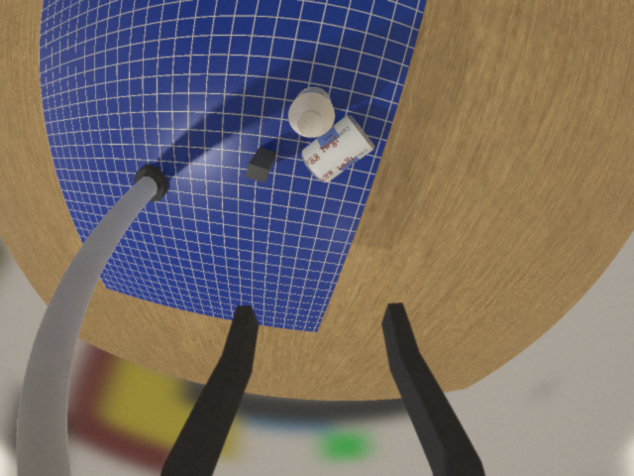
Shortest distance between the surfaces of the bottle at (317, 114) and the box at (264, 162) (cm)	9
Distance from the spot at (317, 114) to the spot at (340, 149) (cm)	12
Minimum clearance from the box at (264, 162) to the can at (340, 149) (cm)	5
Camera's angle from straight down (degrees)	39
